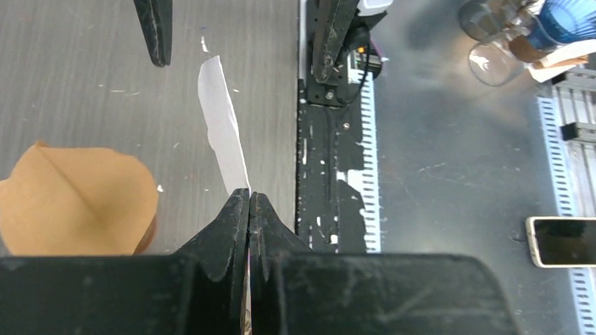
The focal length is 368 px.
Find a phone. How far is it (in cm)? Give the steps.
Pixel: (570, 241)
Opposite edges: (569, 217), (569, 267)
Size in pixels = 267 - 217 = 50 px
Actual size ≈ 8.2 cm
Depth = focal length × actual size / size in pixels = 368 × 8.2 / 50 = 60.4 cm
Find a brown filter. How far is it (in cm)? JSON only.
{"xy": [76, 203], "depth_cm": 32.8}
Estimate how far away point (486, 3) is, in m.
0.674
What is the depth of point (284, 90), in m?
0.578
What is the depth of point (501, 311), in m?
0.031
